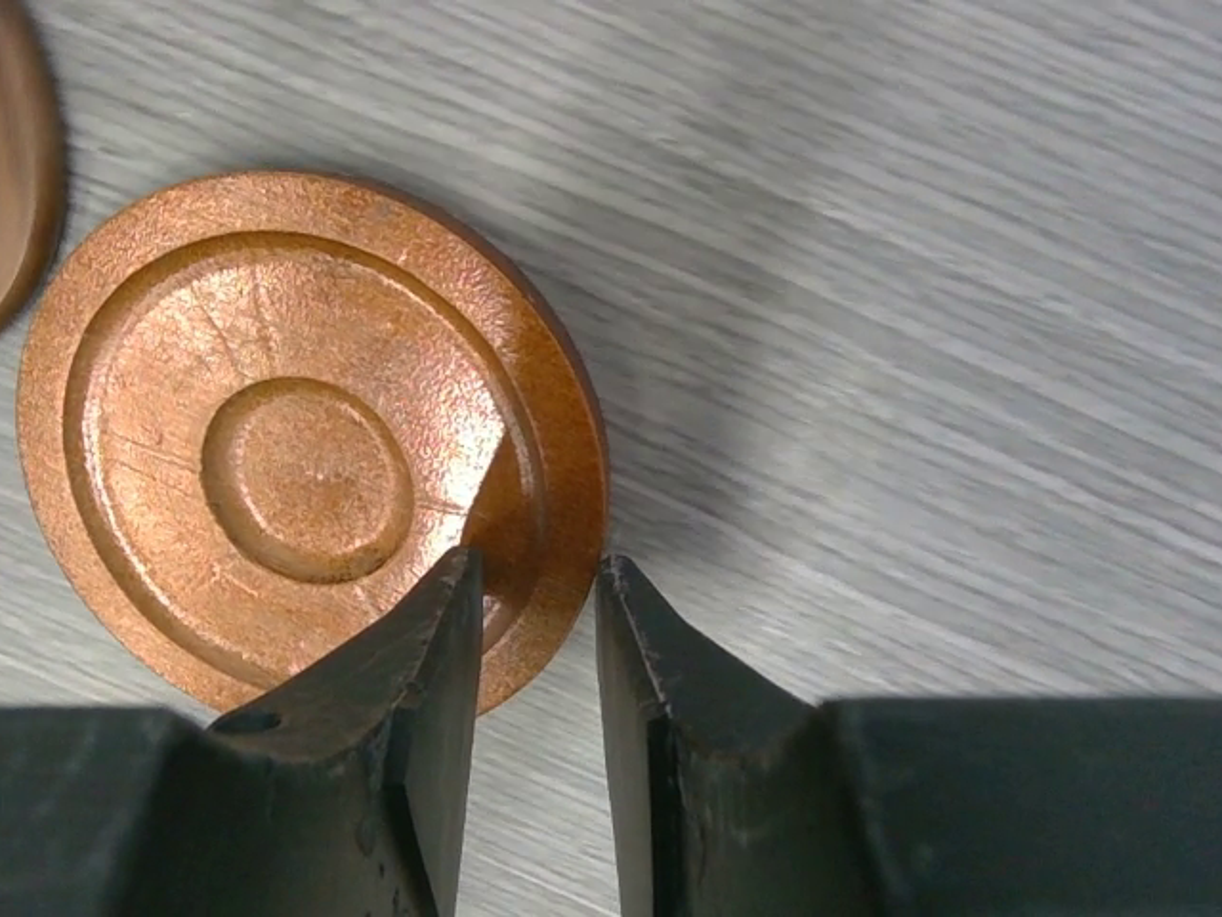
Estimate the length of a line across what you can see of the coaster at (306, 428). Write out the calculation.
Physical size ≈ 10.8 cm
Opposite edges: (19, 438), (604, 442)
Apparent size = √((604 − 19)² + (442 − 438)²) = 585 px
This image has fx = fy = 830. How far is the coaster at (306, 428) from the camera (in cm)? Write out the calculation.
Distance from the camera = focal length × physical size / apparent size = 830 × 10.8 / 585 = 15.3 cm
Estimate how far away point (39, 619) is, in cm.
18.0
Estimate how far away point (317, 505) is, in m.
0.149
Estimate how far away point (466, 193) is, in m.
0.135
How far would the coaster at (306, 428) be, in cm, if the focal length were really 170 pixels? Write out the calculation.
Distance from the camera = focal length × physical size / apparent size = 170 × 10.8 / 585 = 3.1 cm
